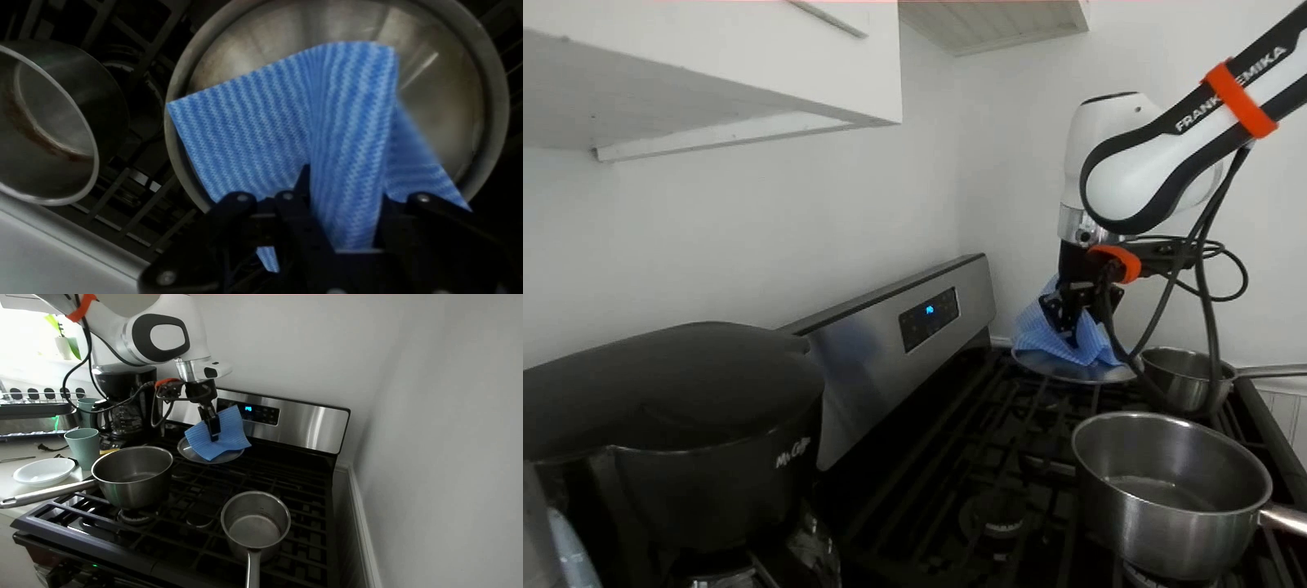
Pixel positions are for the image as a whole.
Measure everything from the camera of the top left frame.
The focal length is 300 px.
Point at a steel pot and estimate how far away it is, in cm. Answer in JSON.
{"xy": [81, 90], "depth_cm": 24.8}
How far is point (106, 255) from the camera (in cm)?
50.4
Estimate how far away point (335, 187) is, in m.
0.129
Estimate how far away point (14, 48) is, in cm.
22.5
